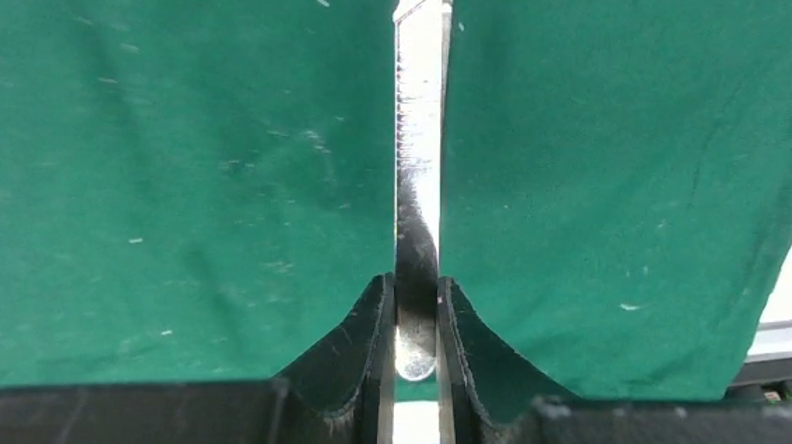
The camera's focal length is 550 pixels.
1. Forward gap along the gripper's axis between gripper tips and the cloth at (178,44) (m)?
About 0.030 m
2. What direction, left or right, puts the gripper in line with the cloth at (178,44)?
Left
